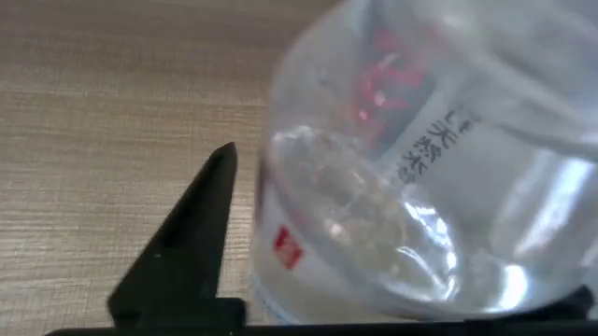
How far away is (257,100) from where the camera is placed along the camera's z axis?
0.234 m

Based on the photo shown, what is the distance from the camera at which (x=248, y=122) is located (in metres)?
0.225
